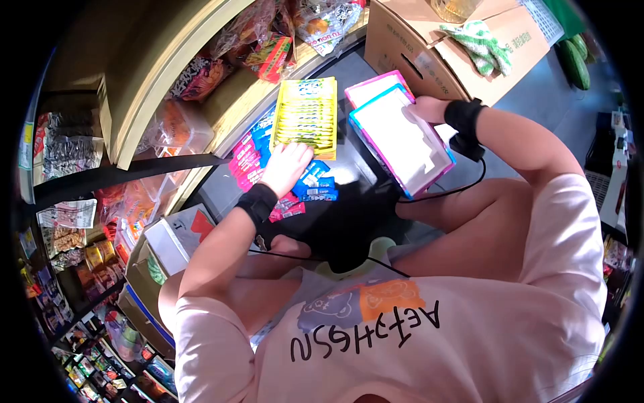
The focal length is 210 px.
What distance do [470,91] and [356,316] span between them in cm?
41.8

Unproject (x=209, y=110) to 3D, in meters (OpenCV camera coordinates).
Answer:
(-0.391, -0.317, 0.549)

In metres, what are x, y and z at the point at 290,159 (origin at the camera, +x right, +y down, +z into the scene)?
(-0.072, -0.090, 0.389)

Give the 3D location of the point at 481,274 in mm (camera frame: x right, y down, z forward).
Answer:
(216, 95, 220)

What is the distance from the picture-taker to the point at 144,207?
0.490 metres

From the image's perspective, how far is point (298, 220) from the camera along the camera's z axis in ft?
2.383

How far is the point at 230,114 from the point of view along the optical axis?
54.4 centimetres

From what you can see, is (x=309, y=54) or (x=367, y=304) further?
(x=309, y=54)

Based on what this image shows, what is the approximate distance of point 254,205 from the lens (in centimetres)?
35.6

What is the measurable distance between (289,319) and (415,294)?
0.161 metres

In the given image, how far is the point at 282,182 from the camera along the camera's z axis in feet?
1.304

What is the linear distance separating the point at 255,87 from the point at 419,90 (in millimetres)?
463

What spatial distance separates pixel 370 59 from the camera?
1.759 ft

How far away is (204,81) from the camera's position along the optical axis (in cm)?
42.1

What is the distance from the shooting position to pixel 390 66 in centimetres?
46.8

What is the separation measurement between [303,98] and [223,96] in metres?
0.292

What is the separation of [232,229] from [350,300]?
8.37 inches

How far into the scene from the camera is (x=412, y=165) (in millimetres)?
465

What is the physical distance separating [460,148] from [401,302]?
29.5cm

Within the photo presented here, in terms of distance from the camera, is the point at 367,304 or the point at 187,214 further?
the point at 187,214

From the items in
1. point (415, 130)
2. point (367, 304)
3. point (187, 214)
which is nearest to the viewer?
point (367, 304)

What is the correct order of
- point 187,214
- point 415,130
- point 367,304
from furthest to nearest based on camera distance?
point 187,214 → point 415,130 → point 367,304
